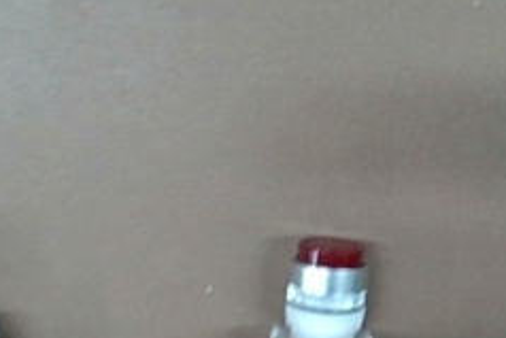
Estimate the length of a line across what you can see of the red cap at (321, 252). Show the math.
Physical span ≈ 2.3 cm
Opposite edges: (298, 252), (364, 252)
Span in pixels = 364 - 298 = 66 px
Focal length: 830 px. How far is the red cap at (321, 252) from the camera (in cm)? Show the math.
Depth = focal length · physical span / span in pixels = 830 · 2.3 / 66 = 28.9 cm
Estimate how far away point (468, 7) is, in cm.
28.3
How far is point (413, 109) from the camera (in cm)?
29.2
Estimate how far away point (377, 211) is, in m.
0.30
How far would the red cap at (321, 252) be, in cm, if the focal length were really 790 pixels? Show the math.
Depth = focal length · physical span / span in pixels = 790 · 2.3 / 66 = 27.5 cm
